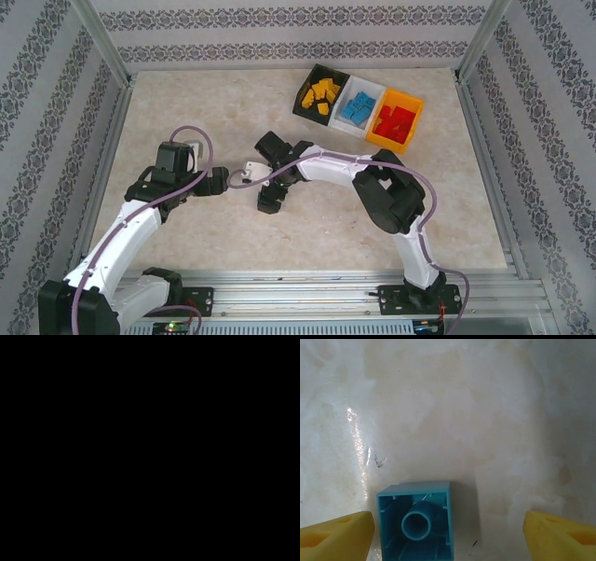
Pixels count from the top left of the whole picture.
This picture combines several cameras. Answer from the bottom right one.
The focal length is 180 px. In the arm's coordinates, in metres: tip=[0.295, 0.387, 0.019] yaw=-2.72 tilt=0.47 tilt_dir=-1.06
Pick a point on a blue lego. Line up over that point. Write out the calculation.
Blue lego: at (416, 522)
Spot straight below the gripper: (449, 520)
Offset right in the image ≈ -0.016 m
Offset up in the image ≈ 0.002 m
Image right, in the arm's axes = (cos(yaw), sin(yaw)) = (cos(-2.72), sin(-2.72)) = (-0.912, -0.409)
Image up, in the arm's axes = (-sin(yaw), cos(yaw)) = (0.409, -0.912)
Move = offset right × image right + offset up × image up = -0.016 × (-0.912, -0.409) + 0.002 × (0.409, -0.912) = (0.015, 0.005) m
Target = tip + move = (0.295, 0.387) + (0.015, 0.005) = (0.310, 0.392) m
Distance to move = √(0.015² + 0.005²) = 0.016 m
Lined up to begin with (within 0.02 m)? 0.016 < 0.02, so yes
